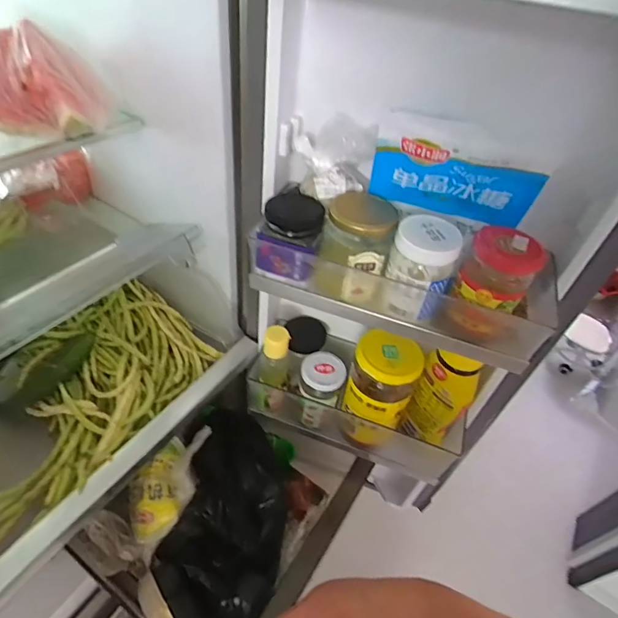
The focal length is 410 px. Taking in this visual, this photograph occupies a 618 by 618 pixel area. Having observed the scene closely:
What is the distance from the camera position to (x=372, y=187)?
40.3 centimetres

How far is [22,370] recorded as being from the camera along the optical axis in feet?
2.02

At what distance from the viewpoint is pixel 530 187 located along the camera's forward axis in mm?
345

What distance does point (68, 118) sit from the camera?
0.41 meters

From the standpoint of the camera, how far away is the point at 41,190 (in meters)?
0.61

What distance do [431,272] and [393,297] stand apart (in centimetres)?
4.5

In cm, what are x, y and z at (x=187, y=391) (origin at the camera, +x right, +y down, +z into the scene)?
(-18.0, 12.3, 61.5)

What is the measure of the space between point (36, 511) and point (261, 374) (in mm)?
315

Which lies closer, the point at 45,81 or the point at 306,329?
the point at 45,81

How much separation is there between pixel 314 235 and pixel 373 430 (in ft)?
0.95

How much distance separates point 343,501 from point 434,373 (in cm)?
29.4

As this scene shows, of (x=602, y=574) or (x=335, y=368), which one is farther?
(x=602, y=574)

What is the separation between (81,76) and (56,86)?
0.170 feet

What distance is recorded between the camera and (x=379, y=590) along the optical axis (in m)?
0.40

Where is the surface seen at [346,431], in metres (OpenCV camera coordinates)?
(0.053, 0.172, 0.579)

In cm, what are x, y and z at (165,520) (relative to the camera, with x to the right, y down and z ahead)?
(-21.3, 31.5, 61.6)

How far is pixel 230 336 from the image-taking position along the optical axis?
2.212 ft

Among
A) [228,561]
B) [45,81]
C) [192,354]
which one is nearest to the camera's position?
[45,81]

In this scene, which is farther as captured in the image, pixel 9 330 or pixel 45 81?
pixel 9 330

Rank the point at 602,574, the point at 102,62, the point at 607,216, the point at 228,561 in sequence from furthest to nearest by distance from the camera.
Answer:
the point at 602,574 → the point at 228,561 → the point at 102,62 → the point at 607,216

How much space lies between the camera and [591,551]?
157.7 centimetres

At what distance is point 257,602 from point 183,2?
2.398 feet

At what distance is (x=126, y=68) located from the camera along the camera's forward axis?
20.63 inches
